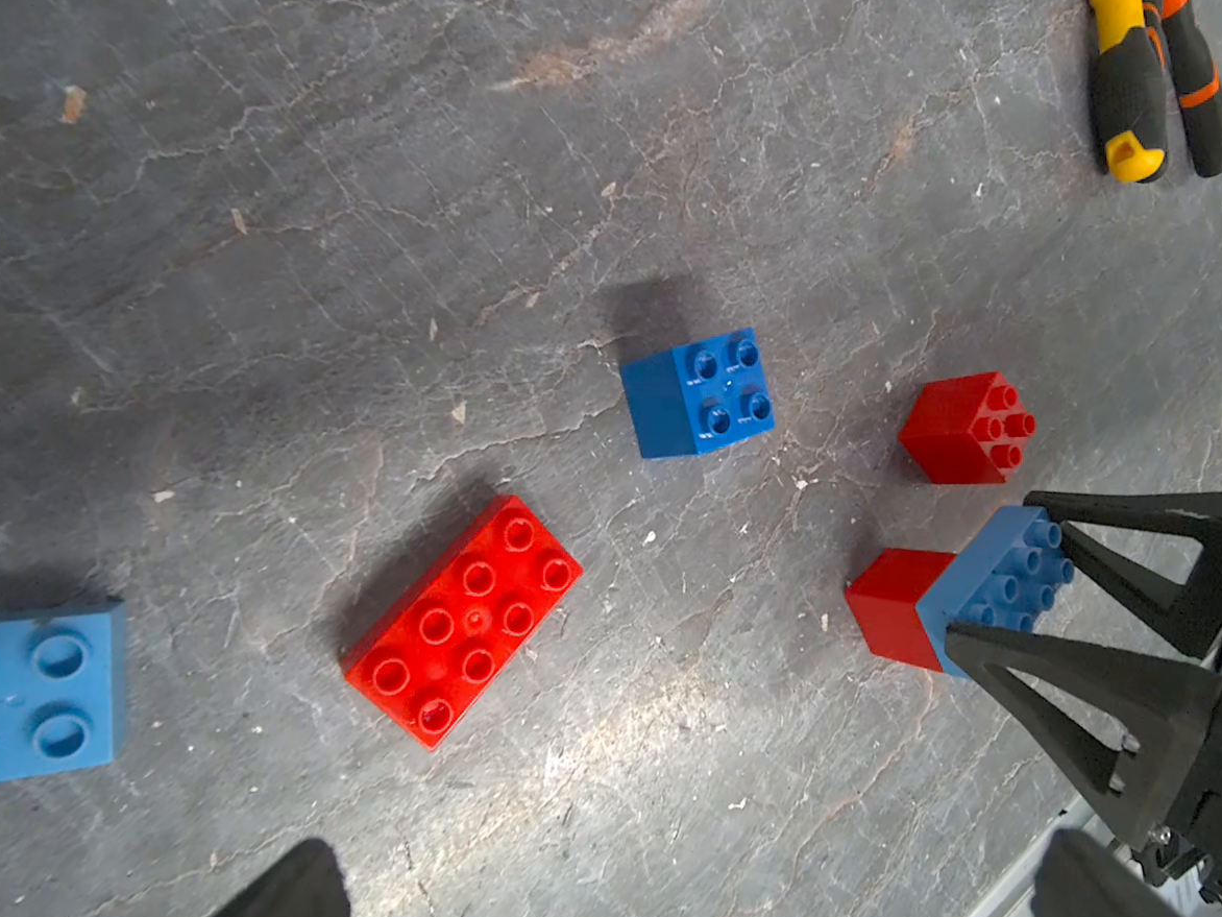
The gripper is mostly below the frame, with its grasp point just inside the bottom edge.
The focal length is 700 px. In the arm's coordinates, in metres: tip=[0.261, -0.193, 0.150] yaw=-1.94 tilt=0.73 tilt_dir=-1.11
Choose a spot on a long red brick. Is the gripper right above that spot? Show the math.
Long red brick: pixel (460, 620)
Going straight down, the gripper lands at: (466, 700)
Error right in the image ≈ -0.002 m
Error up in the image ≈ 0.021 m
Image right, in the arm's axes = (cos(yaw), sin(yaw)) = (cos(-1.94), sin(-1.94)) = (-0.361, -0.933)
Image up, in the arm's axes = (-sin(yaw), cos(yaw)) = (0.933, -0.361)
Move = error right × image right + error up × image up = -0.002 × (-0.361, -0.933) + 0.021 × (0.933, -0.361) = (0.020, -0.006) m
Goal = tip + move = (0.261, -0.193) + (0.020, -0.006) = (0.281, -0.199) m
Distance to move = √(0.020² + (-0.006)²) = 0.021 m
Lined up (within 0.02 m)? 0.021 ≥ 0.02, so no
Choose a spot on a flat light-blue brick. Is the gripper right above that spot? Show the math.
Flat light-blue brick: pixel (18, 692)
Going straight down, the gripper lands at: (466, 700)
Error right in the image ≈ -0.095 m
Error up in the image ≈ 0.013 m
Image right, in the arm's axes = (cos(yaw), sin(yaw)) = (cos(-1.94), sin(-1.94)) = (-0.361, -0.933)
Image up, in the arm's axes = (-sin(yaw), cos(yaw)) = (0.933, -0.361)
Move = error right × image right + error up × image up = -0.095 × (-0.361, -0.933) + 0.013 × (0.933, -0.361) = (0.046, 0.084) m
Goal = tip + move = (0.261, -0.193) + (0.046, 0.084) = (0.307, -0.109) m
Distance to move = √(0.046² + 0.084²) = 0.096 m
Lined up (within 0.02 m)? 0.096 ≥ 0.02, so no
